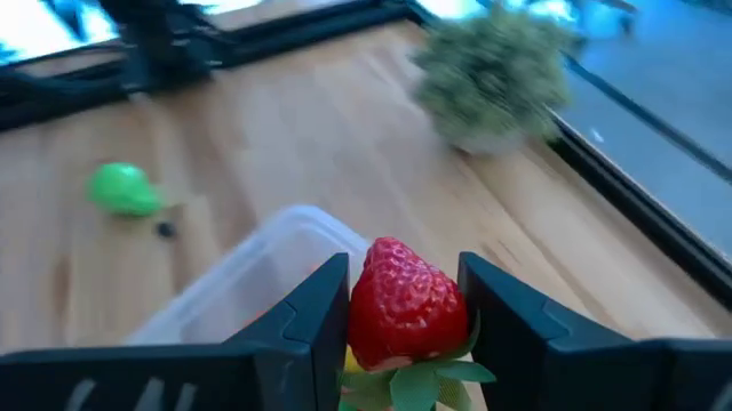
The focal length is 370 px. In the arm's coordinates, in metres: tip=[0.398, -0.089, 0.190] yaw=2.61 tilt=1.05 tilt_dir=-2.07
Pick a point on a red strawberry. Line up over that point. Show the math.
Red strawberry: pixel (407, 303)
Spot straight below the gripper: (407, 270)
Gap right in the image ≈ -0.002 m
Gap up in the image ≈ -0.017 m
Image right, in the arm's axes = (cos(yaw), sin(yaw)) = (cos(2.61), sin(2.61)) = (-0.862, 0.507)
Image up, in the arm's axes = (-sin(yaw), cos(yaw)) = (-0.507, -0.862)
Move = gap right × image right + gap up × image up = -0.002 × (-0.862, 0.507) + (-0.017) × (-0.507, -0.862) = (0.010, 0.014) m
Target = tip + move = (0.398, -0.089) + (0.010, 0.014) = (0.408, -0.075) m
Length of the move = √(0.010² + 0.014²) = 0.017 m
Lined up to begin with (within 0.02 m)? 0.017 < 0.02, so yes
